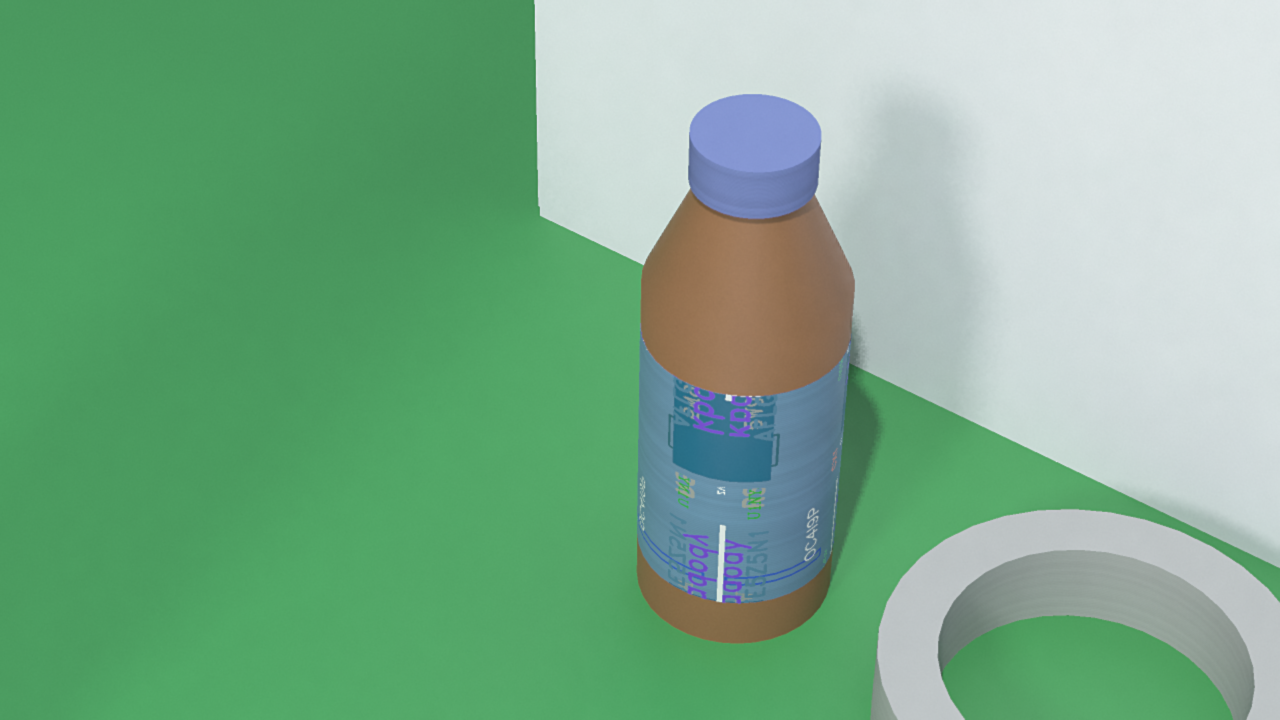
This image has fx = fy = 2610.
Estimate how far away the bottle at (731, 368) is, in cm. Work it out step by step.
True span ≈ 5.0 cm
Endpoints: (639, 366), (847, 371)
Span in the image = √((847 − 639)² + (371 − 366)²) = 208 px
Distance from the camera = focal length × true span / span in the image = 2610 × 5.0 / 208 = 62.7 cm
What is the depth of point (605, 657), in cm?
66.1
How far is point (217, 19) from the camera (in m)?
0.875
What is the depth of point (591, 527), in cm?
69.6
